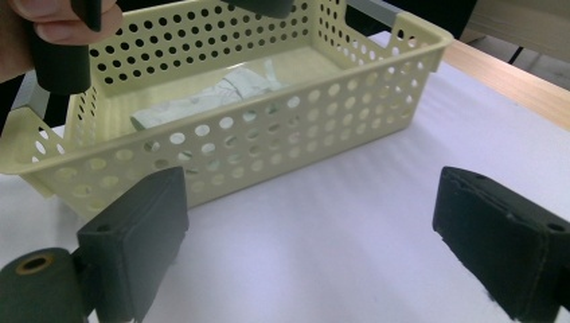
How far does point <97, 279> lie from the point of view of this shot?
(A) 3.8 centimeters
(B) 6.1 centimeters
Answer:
(B)
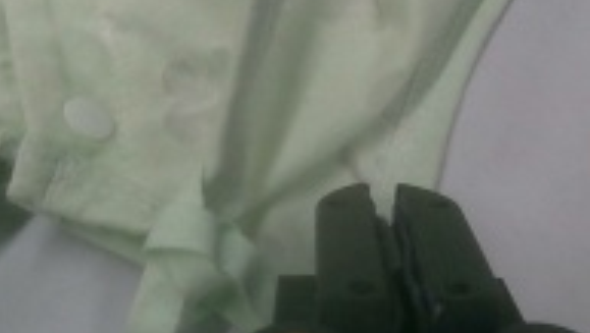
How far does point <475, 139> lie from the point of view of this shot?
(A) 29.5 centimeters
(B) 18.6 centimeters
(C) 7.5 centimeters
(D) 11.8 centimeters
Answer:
(D)
